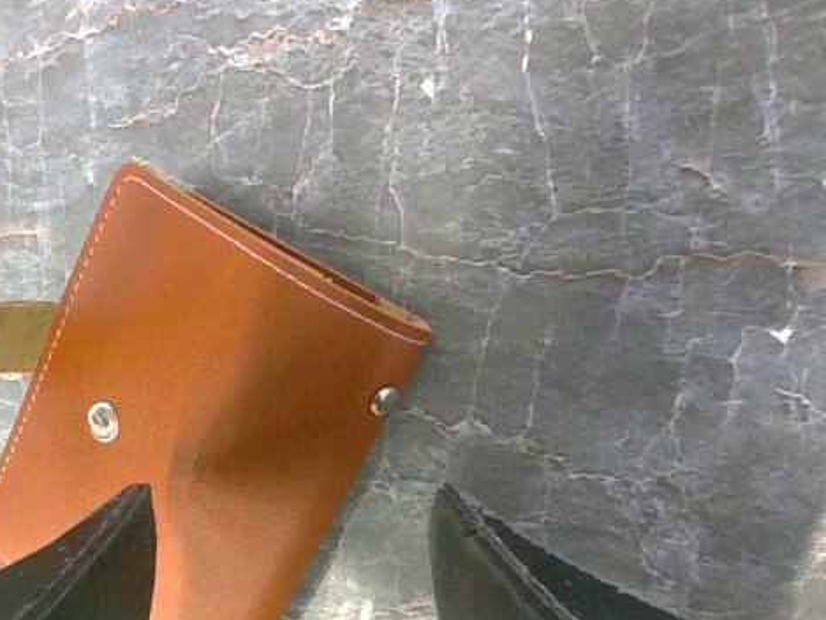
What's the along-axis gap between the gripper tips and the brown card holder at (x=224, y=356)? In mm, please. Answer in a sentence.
Along the tool axis, the brown card holder at (x=224, y=356) sits beyond the tool tip by 25 mm.
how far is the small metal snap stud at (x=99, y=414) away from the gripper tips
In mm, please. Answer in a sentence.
The small metal snap stud at (x=99, y=414) lies roughly 50 mm from the fingertips.
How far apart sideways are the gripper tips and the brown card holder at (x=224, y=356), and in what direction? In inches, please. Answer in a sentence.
Relative to the jaws, the side-to-side position of the brown card holder at (x=224, y=356) is 0.5 in left.
